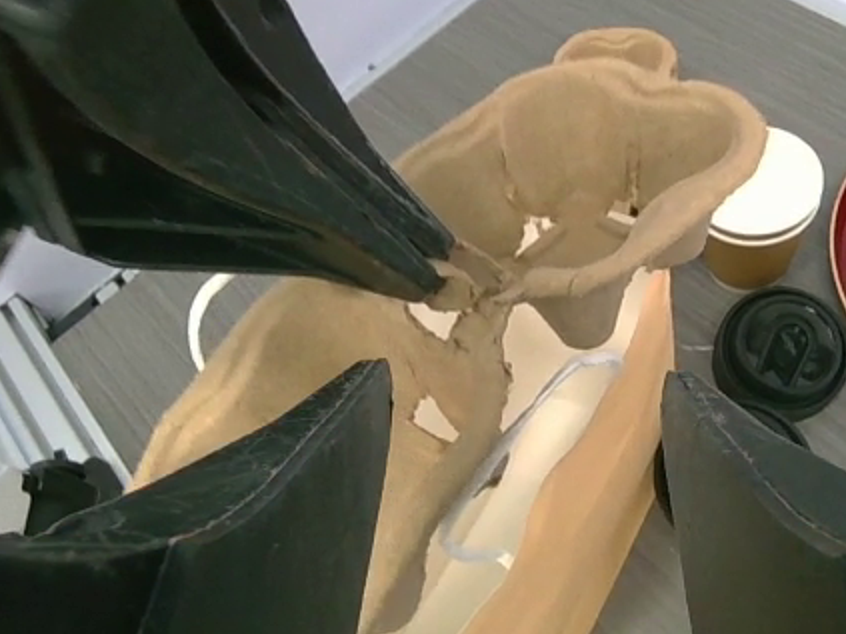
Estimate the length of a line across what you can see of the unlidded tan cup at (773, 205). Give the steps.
Real span ≈ 11.4 cm
Edge pixels: (723, 283), (810, 149)
Span in pixels = √((810 - 723)² + (283 - 149)²) = 160 px
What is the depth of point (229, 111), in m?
0.133
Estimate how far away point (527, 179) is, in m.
0.263
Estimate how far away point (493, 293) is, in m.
0.192
